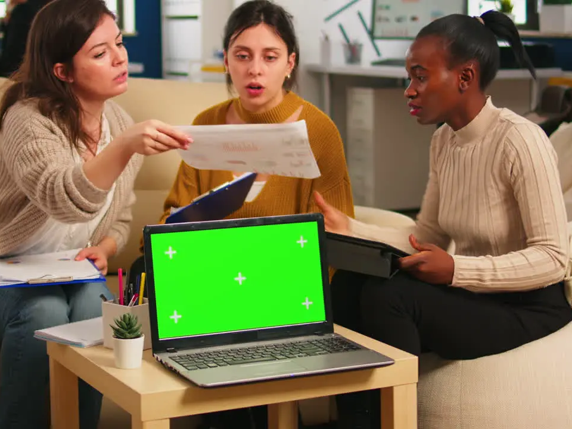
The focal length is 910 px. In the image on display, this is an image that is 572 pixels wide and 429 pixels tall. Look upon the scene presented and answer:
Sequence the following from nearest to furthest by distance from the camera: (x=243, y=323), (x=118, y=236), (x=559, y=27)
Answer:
(x=243, y=323) → (x=118, y=236) → (x=559, y=27)

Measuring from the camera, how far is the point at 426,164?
17.9 ft

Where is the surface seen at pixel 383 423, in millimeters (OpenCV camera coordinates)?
(160, 345, 1513)

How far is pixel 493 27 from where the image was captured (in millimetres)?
1906

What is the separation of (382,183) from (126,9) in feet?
12.6

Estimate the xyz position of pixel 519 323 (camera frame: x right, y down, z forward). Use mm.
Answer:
(443, 208, 1755)

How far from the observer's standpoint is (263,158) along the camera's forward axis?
5.19 ft

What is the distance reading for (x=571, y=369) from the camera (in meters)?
1.74

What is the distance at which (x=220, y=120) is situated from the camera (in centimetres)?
224

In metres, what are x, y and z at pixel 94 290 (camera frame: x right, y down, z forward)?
(-0.43, 0.17, 2.02)

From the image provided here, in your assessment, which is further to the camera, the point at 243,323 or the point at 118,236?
the point at 118,236

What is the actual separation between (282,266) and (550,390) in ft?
1.89

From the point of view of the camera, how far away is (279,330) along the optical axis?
1.55 m

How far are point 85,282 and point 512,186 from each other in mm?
906

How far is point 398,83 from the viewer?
5588mm

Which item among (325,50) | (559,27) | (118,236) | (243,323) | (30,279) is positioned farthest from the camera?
(325,50)

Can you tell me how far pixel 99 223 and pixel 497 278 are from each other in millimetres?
952

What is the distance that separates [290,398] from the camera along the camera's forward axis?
4.55 feet

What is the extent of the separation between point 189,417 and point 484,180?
2.85 feet

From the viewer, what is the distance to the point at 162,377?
4.51ft

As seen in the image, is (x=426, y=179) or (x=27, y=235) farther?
(x=426, y=179)

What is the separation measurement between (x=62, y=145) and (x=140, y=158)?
0.36 m

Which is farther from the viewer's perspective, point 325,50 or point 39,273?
point 325,50
